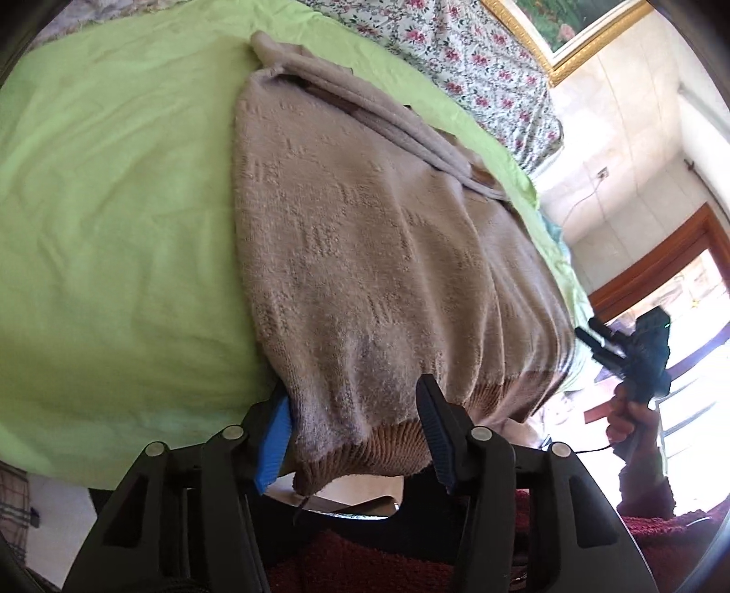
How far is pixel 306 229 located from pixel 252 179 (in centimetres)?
4.1

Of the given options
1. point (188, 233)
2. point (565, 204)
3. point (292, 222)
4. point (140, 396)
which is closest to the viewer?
point (140, 396)

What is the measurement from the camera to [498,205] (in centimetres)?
41.1

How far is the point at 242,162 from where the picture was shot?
0.426ft

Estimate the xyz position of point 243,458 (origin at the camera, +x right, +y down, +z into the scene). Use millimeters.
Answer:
(-33, 43, 66)

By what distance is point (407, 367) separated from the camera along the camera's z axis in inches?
5.22

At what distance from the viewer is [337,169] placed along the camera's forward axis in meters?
0.173

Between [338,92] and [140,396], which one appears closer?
[140,396]

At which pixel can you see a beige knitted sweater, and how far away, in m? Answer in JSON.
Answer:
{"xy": [365, 247], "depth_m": 0.153}

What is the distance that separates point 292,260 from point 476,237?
0.172 m

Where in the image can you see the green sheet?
(119,219)

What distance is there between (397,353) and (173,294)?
0.102 meters

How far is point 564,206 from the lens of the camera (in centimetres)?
135.2

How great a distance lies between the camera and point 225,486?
0.051 meters

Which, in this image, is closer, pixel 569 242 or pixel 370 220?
pixel 370 220

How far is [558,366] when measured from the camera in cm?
28.0

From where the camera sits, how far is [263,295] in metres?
0.108

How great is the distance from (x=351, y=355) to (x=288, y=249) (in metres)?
0.055

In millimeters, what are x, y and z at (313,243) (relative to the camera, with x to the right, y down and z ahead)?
(-23, -30, 134)
